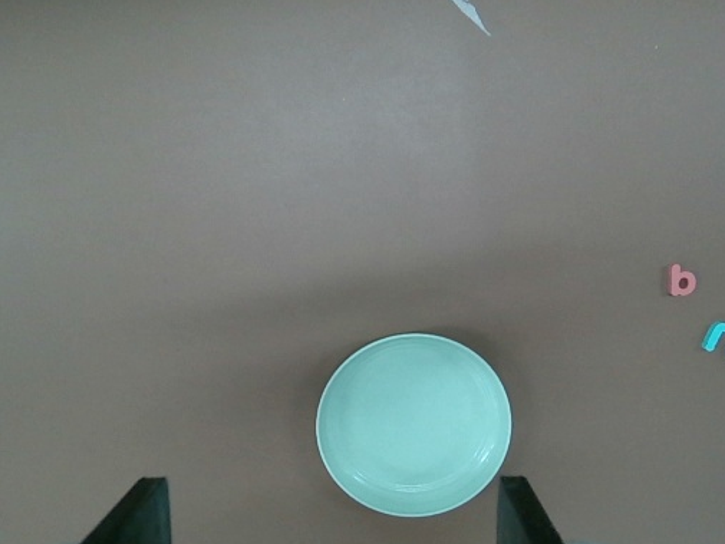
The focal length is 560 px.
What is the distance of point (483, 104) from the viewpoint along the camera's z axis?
1.760 feet

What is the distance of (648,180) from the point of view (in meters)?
0.546

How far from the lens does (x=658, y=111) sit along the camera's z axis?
21.12 inches

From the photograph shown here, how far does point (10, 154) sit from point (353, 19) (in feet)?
1.176

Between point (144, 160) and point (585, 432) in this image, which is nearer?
point (144, 160)

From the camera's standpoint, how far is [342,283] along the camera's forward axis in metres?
0.564

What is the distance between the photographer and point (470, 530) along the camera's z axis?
0.604 meters

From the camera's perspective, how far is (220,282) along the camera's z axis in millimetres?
564

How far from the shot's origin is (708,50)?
20.78 inches

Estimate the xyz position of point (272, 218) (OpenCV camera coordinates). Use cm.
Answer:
(-9.0, -5.2, 55.4)

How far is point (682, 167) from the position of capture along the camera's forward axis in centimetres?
54.4

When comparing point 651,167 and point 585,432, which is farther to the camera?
point 585,432

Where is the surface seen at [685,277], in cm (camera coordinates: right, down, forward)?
(32.9, 0.6, 55.9)

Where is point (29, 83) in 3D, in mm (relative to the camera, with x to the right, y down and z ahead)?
(-319, -180, 536)

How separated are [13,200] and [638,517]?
736mm

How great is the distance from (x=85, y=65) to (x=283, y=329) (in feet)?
1.041

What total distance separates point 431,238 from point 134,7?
0.357 m

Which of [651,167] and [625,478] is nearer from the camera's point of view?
[651,167]

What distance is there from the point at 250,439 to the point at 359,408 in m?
0.122

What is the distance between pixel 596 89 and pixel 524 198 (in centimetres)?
12.4

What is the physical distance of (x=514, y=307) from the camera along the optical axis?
567 millimetres
